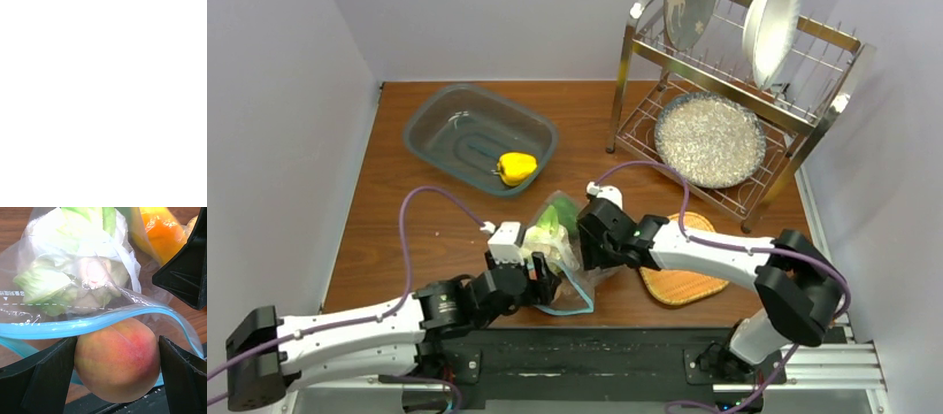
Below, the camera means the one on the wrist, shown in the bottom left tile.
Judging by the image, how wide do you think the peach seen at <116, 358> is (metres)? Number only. 0.062
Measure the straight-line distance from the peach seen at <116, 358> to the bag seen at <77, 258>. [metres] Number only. 0.086
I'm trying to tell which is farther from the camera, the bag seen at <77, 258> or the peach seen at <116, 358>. bag
